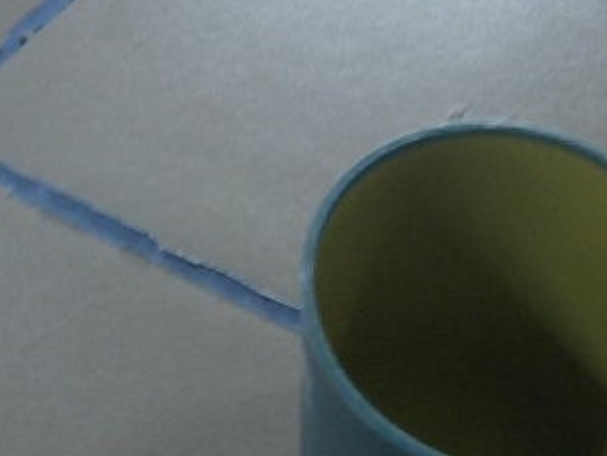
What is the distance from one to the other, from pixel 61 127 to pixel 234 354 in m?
0.11

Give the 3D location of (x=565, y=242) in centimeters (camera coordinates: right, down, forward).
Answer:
(6.3, 0.3, 22.2)

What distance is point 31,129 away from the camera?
0.33 m

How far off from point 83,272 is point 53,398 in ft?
0.14

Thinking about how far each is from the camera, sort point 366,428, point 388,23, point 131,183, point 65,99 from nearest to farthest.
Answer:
point 366,428, point 131,183, point 65,99, point 388,23

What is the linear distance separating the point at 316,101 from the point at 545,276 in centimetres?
14.2

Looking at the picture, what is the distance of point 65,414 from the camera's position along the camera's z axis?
0.27 meters

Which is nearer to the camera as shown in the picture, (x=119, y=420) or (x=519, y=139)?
(x=519, y=139)

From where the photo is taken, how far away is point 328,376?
6.82 inches

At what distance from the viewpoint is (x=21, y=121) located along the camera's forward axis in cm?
33.7

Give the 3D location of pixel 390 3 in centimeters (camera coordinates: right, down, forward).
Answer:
(3.6, -9.4, 38.6)

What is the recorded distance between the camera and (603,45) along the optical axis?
0.38 meters

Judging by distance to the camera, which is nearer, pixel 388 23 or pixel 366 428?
pixel 366 428

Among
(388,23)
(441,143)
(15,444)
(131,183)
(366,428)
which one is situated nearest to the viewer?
(366,428)

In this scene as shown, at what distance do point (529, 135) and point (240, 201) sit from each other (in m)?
0.13

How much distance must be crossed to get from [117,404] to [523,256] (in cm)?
12.2

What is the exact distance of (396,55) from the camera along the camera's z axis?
0.37 meters

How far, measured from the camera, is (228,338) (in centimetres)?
28.5

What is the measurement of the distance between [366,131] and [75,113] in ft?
0.34

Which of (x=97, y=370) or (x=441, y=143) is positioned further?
(x=97, y=370)

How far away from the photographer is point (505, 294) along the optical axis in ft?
0.80

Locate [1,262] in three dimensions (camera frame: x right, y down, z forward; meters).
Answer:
(-0.095, 0.011, 0.300)

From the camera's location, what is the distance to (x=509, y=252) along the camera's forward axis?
0.766 feet
